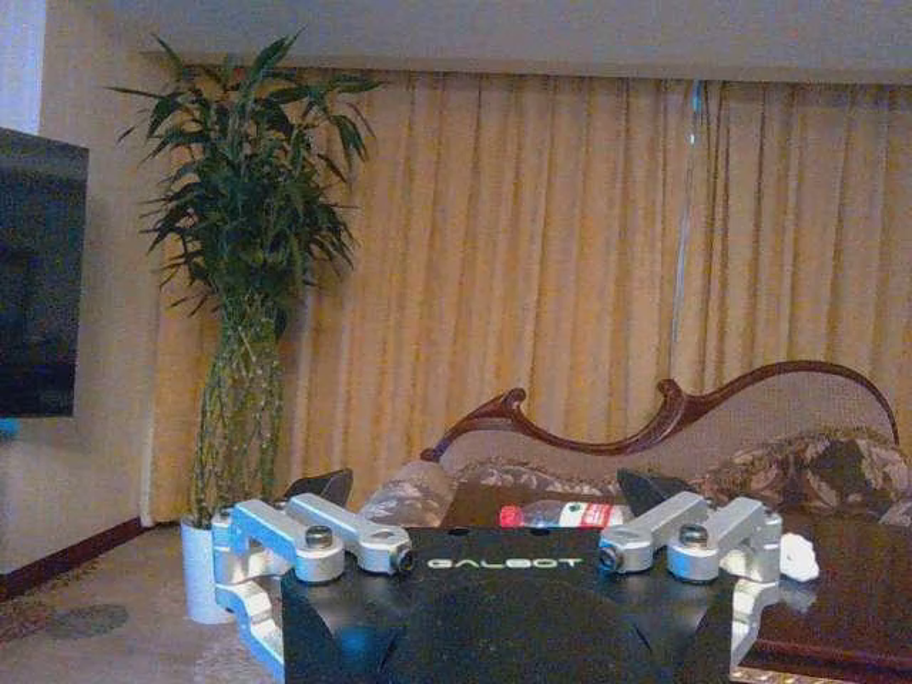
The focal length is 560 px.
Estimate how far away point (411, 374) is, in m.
2.692
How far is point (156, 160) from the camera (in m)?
2.670
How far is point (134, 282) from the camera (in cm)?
261.1
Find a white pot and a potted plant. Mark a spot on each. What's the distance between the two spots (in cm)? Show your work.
White pot: at (194, 555), depth ≈ 196.1 cm
Potted plant: at (248, 210), depth ≈ 195.5 cm
Difference in the image plane ≈ 123.0 cm
Depth difference = 196.1 - 195.5 = 0.6 cm
Total distance = sqrt(difference in the image plane^2 + depth difference^2) = sqrt(123.0^2 + 0.6^2) = 123.0 cm
